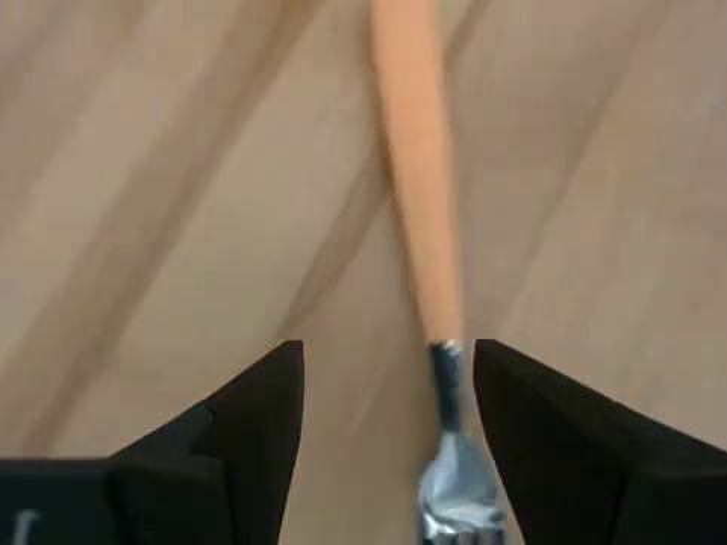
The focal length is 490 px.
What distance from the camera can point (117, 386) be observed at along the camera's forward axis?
137 mm

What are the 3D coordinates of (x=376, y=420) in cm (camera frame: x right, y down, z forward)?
(0.3, 4.2, 13.7)

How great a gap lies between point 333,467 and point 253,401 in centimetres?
7.2

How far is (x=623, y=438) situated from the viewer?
0.207 feet

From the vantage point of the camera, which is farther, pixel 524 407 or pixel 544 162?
pixel 544 162

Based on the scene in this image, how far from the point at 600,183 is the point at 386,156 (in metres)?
0.064

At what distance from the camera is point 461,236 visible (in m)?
0.145

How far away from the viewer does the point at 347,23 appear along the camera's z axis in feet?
0.513

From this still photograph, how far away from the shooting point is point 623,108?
0.153 metres

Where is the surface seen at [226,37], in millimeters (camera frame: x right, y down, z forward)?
(-44, -76, 154)

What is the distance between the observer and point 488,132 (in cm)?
15.0

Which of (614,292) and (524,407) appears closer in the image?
(524,407)

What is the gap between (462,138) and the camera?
0.491 feet

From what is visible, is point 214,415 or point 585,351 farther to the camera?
point 585,351

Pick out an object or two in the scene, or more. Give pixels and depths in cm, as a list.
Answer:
- fork [426, 259]: 14.0 cm

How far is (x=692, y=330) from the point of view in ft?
0.466

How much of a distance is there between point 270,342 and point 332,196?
0.047 meters

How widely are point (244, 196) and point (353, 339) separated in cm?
5.4
